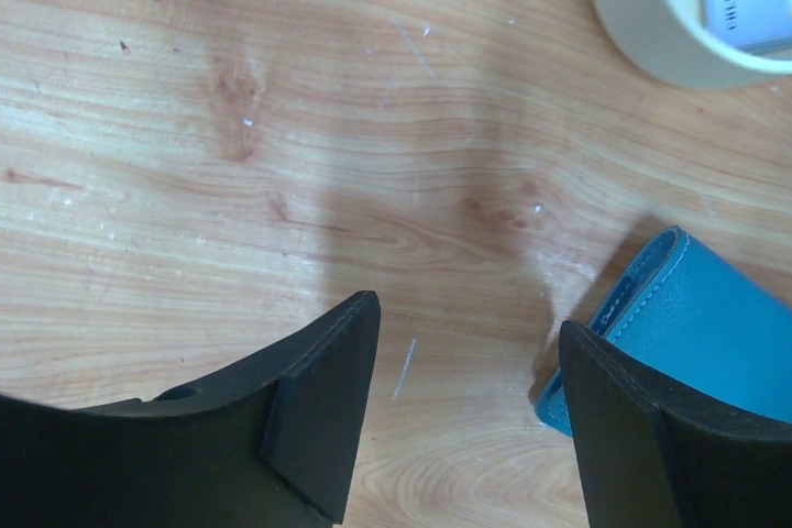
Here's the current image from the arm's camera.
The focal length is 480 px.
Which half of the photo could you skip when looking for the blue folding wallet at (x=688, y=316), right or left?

left

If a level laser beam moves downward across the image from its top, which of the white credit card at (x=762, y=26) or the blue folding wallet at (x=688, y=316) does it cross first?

the white credit card

